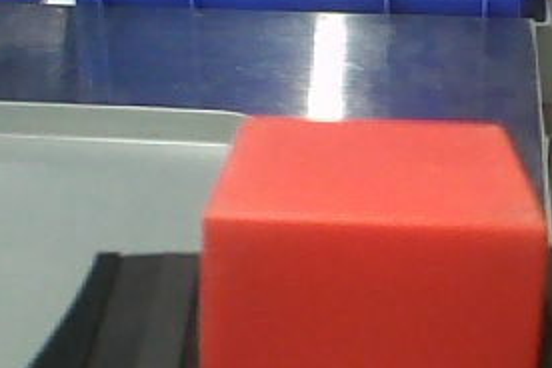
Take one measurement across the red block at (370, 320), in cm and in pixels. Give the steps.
Actual size ≈ 3.3 cm
Endpoints: (201, 314), (539, 326)
Size in pixels = sqrt((539 - 201)^2 + (326 - 314)^2) = 338 px
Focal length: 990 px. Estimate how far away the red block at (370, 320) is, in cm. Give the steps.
Distance = focal length * actual size / size in pixels = 990 * 3.3 / 338 = 9.7 cm
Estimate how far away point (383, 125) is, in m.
0.113
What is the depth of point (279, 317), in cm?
9.3
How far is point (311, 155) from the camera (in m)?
0.101
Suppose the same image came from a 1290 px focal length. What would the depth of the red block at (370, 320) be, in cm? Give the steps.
Distance = focal length * actual size / size in pixels = 1290 * 3.3 / 338 = 12.6 cm
